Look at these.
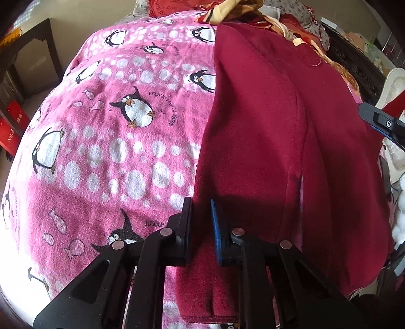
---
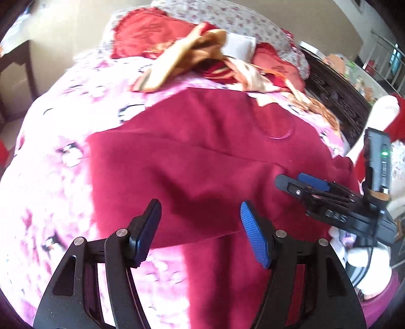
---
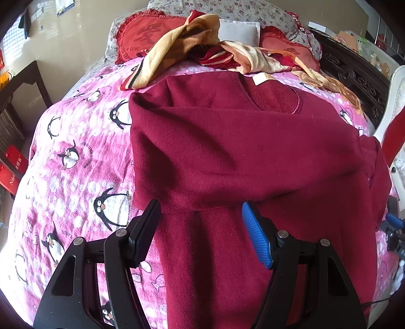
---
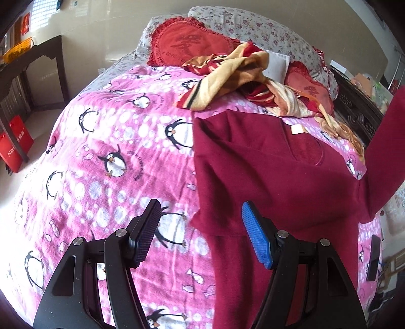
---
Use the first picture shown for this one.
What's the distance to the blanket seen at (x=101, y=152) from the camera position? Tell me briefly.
It's about 12.1 centimetres away.
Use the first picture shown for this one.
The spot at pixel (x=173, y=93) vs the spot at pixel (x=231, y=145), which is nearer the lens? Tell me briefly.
Should be the spot at pixel (x=231, y=145).
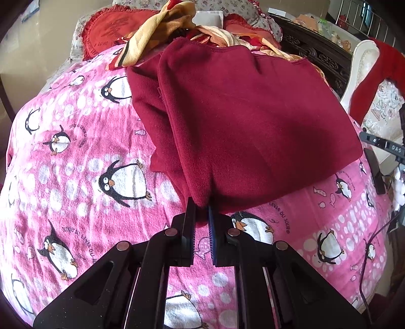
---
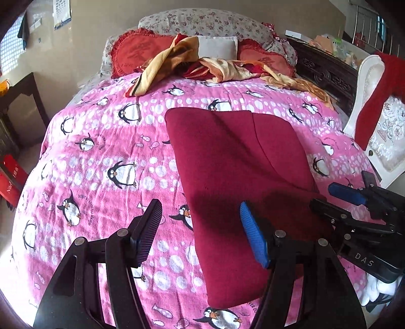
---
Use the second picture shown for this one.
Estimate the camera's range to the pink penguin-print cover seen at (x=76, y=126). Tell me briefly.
The pink penguin-print cover seen at (x=76, y=126) sits about 18.5 centimetres away.
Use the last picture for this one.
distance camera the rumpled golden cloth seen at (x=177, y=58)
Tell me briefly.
That's 32.5 centimetres.
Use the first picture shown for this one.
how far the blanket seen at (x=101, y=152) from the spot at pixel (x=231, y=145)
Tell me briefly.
About 12.2 centimetres, straight-line.
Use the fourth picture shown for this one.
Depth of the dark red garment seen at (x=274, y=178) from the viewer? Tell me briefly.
I'd say 21.8 centimetres.
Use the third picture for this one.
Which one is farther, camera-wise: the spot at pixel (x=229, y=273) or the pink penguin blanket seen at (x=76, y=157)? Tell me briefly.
the pink penguin blanket seen at (x=76, y=157)
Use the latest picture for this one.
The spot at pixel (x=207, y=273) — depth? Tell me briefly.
Looks like 12.2 centimetres.
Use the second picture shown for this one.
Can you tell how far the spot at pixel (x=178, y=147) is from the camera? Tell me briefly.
The camera is 18.6 centimetres from the spot at pixel (x=178, y=147).
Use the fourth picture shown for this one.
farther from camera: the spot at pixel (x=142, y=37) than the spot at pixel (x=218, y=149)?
Yes
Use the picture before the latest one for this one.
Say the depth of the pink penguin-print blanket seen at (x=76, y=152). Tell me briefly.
14.0 centimetres, roughly.
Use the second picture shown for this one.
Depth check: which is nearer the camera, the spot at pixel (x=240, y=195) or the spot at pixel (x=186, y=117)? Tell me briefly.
The spot at pixel (x=240, y=195) is the nearer one.
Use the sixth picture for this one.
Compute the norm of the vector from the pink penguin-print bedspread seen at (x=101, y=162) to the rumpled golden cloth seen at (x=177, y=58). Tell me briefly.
~30.3 centimetres
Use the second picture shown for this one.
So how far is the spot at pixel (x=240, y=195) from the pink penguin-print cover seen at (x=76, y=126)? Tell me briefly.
They're about 26.6 centimetres apart.
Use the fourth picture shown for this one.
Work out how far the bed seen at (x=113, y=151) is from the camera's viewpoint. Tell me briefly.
Approximately 21.3 centimetres.
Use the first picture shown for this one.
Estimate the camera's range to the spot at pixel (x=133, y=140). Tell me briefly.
It's roughly 13.5 centimetres from the lens.
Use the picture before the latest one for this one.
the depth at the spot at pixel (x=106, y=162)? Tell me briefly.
The camera is 14.6 centimetres from the spot at pixel (x=106, y=162).
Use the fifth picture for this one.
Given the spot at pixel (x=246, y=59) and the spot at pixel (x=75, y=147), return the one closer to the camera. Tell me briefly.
the spot at pixel (x=75, y=147)
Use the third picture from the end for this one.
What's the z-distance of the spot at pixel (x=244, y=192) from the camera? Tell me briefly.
Somewhere near 20.2 centimetres.
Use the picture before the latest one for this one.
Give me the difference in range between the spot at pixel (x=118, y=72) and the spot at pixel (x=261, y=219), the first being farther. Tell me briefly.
Roughly 4.8 centimetres.
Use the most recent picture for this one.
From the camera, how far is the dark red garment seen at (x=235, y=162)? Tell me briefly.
Somewhere near 17.4 centimetres.
